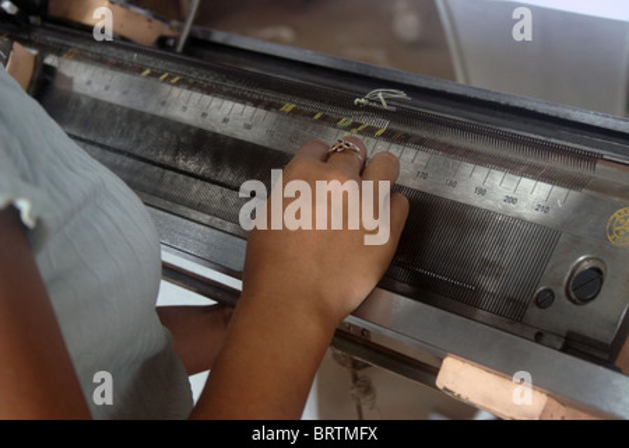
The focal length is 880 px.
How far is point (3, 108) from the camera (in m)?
0.405
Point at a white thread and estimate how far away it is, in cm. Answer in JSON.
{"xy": [380, 97], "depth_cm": 62.0}
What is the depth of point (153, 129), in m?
0.649
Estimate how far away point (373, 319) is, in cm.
52.5
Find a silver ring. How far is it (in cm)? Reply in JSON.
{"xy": [344, 147], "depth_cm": 52.7}
